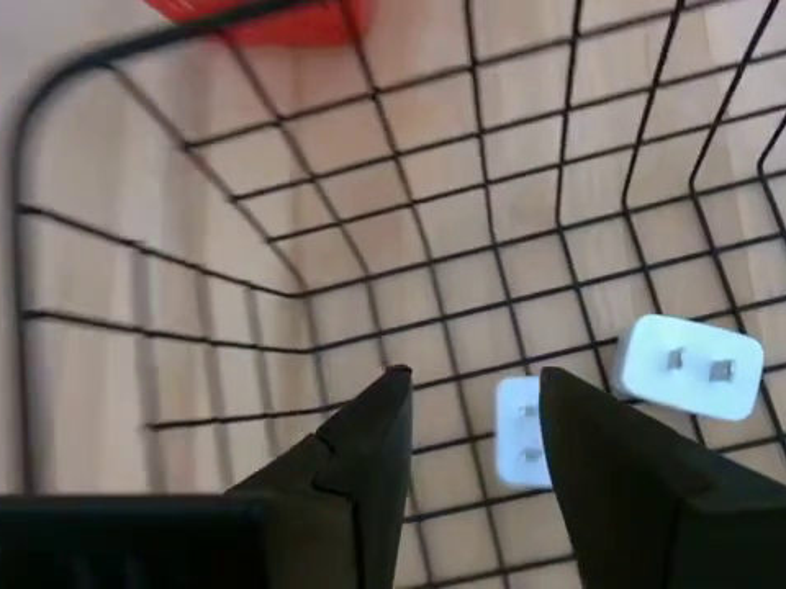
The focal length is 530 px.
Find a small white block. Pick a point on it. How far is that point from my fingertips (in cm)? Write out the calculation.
Where the fingertips would meet: at (475, 386), depth ≈ 10.9 cm
Small white block: at (700, 378), depth ≈ 16.4 cm
Ahead = object depth - fingertip depth = 16.4 - 10.9 = 5.5 cm
Right of the fingertips ≈ 7.5 cm
Down from the fingertips ≈ 0.7 cm
Total distance = sqrt(ahead^2 + right^2 + down^2) = sqrt(5.5^2 + 7.5^2 + 0.7^2) = 9.3 cm
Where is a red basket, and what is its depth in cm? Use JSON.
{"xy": [310, 25], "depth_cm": 23.8}
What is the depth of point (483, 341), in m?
0.222
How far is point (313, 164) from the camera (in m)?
0.248
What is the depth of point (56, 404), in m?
0.239
